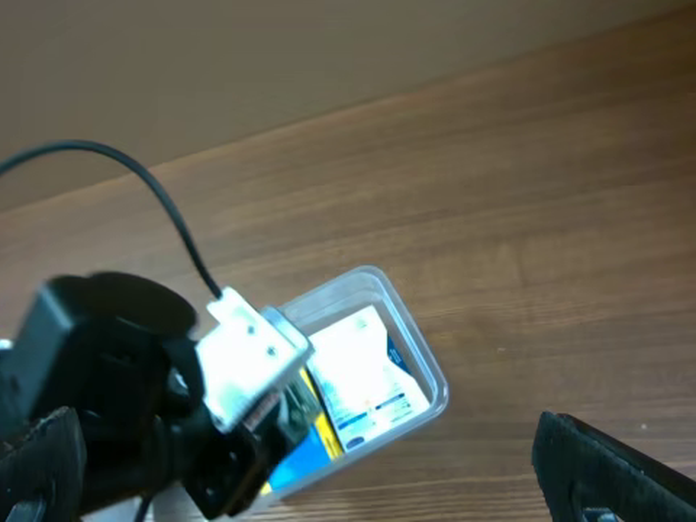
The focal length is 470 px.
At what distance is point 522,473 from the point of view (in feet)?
1.258

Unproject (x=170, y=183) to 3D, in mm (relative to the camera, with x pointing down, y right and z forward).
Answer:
(-120, -274, 708)

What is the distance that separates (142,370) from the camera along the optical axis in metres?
0.201

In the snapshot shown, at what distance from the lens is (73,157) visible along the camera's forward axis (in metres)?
0.721

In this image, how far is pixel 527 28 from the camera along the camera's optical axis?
0.617 meters

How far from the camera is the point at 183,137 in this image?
70.8 cm

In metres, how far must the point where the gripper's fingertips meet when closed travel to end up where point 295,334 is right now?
0.198

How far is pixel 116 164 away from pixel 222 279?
0.325 meters

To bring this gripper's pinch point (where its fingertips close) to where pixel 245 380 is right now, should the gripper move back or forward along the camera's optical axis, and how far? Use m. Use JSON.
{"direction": "forward", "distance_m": 0.182}

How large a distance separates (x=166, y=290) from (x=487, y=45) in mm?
566

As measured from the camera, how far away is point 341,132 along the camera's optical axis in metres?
0.662

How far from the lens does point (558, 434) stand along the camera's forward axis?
0.295 ft

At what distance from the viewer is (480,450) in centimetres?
40.0

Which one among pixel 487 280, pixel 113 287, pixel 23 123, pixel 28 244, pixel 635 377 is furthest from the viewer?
pixel 28 244

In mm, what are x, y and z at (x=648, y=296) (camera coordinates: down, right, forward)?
(32, 267, 433)

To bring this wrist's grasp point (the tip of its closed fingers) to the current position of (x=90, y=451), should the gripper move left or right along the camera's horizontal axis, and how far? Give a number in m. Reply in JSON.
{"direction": "left", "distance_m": 0.114}

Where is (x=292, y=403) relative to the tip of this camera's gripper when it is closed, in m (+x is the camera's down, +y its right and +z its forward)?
(0.067, -0.034, 0.238)

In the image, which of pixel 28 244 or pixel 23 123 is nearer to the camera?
pixel 23 123

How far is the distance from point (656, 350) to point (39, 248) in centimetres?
81.1

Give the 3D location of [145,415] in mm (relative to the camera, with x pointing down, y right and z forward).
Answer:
(71, -93, 211)

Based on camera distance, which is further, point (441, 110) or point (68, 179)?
point (68, 179)

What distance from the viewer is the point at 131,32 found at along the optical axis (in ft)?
1.879

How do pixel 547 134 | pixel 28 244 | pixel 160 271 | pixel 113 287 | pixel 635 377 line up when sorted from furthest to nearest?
pixel 28 244, pixel 160 271, pixel 547 134, pixel 635 377, pixel 113 287

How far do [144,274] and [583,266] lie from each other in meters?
0.523

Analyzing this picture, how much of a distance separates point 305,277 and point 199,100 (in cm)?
31.8

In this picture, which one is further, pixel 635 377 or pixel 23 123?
pixel 23 123

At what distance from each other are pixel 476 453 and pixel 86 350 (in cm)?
32.8
